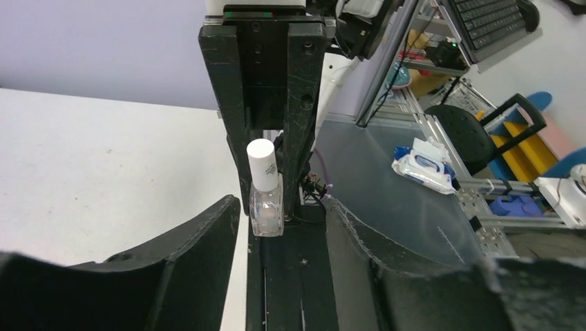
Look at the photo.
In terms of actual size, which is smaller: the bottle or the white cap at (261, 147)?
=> white cap
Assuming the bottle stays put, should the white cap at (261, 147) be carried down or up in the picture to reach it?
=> down
